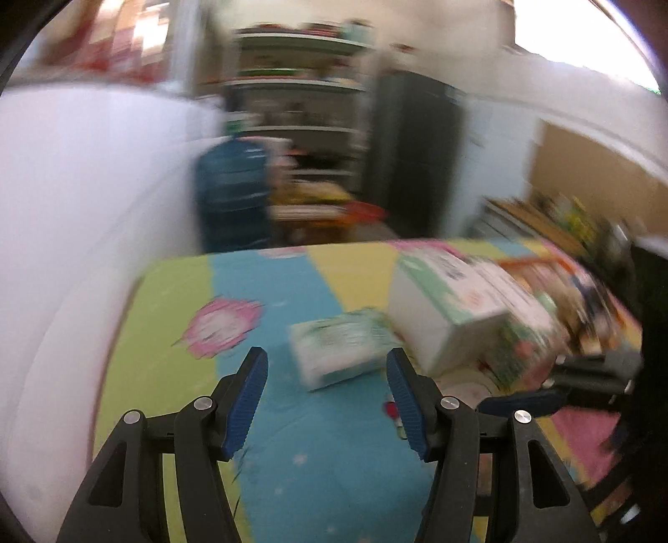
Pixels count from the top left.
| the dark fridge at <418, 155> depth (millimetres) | 1695 |
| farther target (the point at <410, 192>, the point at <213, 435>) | point at <410, 192> |
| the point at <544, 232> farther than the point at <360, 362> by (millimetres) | 687 |
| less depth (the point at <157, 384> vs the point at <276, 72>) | point at <157, 384> |
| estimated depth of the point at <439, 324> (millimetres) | 176 |
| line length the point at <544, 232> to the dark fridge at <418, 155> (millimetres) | 1159 |
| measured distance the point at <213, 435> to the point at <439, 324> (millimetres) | 163 |
